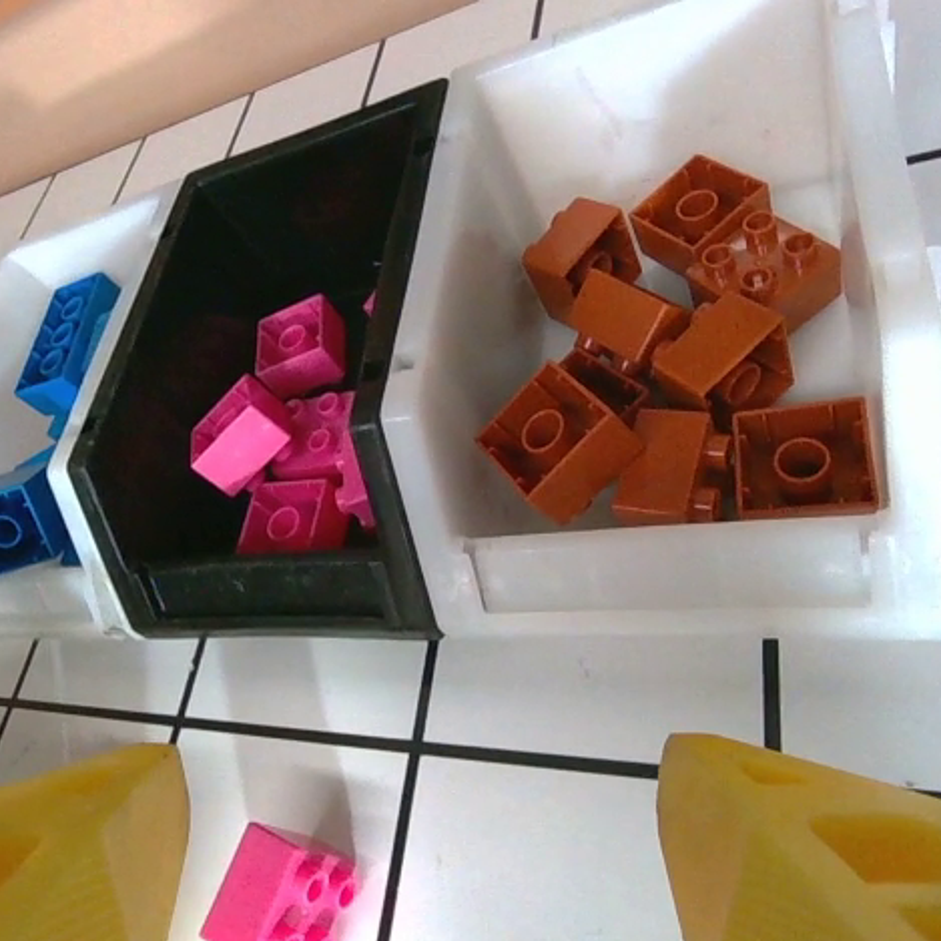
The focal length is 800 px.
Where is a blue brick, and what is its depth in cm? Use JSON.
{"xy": [51, 380], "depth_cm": 34.0}
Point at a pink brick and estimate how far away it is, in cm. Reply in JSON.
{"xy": [287, 887], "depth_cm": 20.8}
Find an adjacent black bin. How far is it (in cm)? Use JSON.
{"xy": [295, 219], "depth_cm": 32.2}
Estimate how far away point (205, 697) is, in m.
0.291
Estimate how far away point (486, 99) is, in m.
0.259
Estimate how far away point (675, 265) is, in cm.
26.1
